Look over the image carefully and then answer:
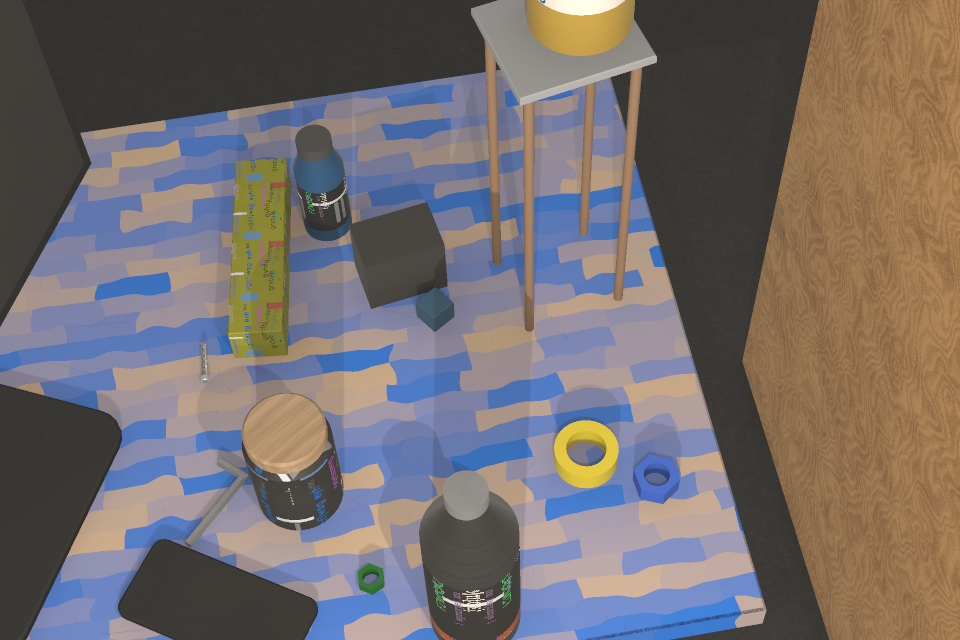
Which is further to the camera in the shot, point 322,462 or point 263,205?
point 263,205

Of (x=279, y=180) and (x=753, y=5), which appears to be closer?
(x=279, y=180)

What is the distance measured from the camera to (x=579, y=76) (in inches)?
42.73

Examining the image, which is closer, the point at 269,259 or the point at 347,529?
the point at 347,529

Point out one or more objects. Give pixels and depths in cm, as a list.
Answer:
- box (260, 259): 133.9 cm
- jar (292, 461): 115.3 cm

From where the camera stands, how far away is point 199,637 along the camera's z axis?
118.7 cm

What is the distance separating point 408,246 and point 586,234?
17.2cm

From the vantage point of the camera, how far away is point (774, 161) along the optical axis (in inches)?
88.45

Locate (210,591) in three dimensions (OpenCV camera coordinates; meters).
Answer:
(-0.206, 0.208, 1.207)

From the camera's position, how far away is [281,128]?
146.7cm

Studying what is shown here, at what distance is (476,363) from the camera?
4.337ft

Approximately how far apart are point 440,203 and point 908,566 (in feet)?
1.879

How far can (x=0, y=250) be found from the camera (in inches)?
46.56

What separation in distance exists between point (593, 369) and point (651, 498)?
0.130m

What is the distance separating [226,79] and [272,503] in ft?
4.197

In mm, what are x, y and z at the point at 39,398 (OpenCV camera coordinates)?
(-364, 65, 1303)

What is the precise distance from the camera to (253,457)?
1157 millimetres

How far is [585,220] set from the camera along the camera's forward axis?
53.98 inches
